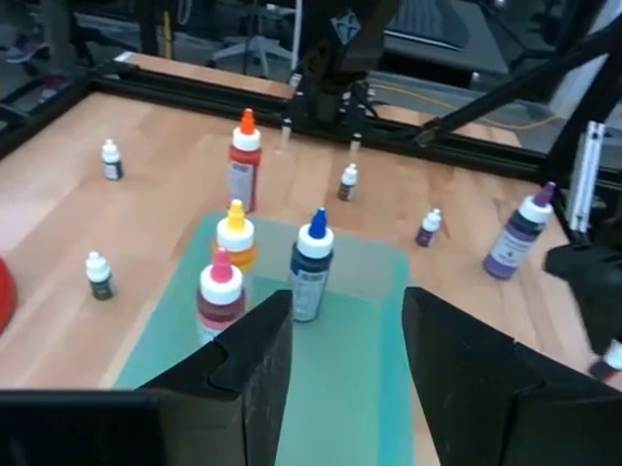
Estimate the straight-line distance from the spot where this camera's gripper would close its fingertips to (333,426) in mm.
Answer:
243

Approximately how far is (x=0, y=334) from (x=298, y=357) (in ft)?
0.784

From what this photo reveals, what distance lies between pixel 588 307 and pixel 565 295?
174 millimetres

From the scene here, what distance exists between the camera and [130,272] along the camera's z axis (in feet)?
1.302

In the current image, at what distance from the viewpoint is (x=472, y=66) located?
34.03 inches

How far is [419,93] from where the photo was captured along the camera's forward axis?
0.908m

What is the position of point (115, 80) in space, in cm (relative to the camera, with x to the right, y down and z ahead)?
(-30.7, -23.9, 65.8)

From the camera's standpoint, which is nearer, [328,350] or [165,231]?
[328,350]

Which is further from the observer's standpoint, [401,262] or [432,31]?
[432,31]

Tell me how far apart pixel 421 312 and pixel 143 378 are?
11.51 inches

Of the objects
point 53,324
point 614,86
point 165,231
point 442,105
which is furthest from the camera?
point 442,105

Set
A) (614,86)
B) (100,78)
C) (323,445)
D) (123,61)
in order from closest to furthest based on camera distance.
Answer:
(323,445), (614,86), (100,78), (123,61)

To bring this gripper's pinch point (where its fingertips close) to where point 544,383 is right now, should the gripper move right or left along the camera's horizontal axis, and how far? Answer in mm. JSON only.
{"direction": "right", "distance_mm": 24}

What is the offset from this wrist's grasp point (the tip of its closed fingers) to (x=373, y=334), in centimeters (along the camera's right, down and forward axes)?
(4.8, 7.4, 27.9)

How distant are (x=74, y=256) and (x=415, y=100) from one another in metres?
0.725

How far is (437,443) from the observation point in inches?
3.28

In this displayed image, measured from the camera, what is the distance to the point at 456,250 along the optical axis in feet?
1.641

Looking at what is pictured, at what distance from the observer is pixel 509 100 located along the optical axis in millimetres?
591

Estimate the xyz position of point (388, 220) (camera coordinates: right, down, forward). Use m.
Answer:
(0.096, -0.015, 0.523)

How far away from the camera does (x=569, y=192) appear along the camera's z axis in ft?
2.042

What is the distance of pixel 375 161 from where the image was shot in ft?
2.056

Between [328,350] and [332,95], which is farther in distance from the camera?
[332,95]

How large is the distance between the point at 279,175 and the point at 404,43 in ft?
1.659

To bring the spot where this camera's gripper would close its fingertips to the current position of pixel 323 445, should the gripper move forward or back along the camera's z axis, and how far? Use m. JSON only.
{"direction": "forward", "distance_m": 0.195}

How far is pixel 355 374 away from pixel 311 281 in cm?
8.8

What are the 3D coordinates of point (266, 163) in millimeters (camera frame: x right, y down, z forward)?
(-61, -94, 573)

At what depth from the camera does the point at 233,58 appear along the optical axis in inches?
123.95
